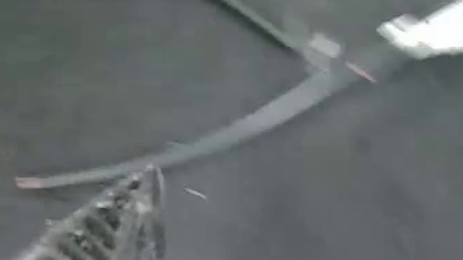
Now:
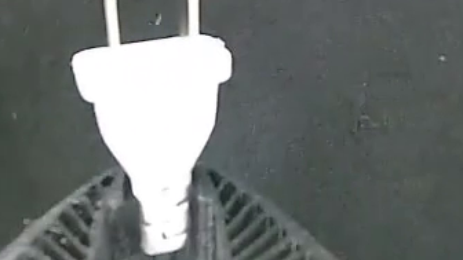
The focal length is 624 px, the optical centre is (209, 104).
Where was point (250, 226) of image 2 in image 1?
on the gripper
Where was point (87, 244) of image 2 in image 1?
on the gripper
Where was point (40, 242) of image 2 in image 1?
on the gripper
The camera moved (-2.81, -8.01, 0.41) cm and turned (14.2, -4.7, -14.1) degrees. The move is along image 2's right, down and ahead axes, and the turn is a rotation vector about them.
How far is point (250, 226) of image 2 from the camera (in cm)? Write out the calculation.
Same point in image 1: it moves with the camera, so can't triangulate
Depth ≈ 11.2 cm
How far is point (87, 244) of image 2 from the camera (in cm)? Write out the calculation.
Same point in image 1: it moves with the camera, so can't triangulate
Depth ≈ 10.5 cm
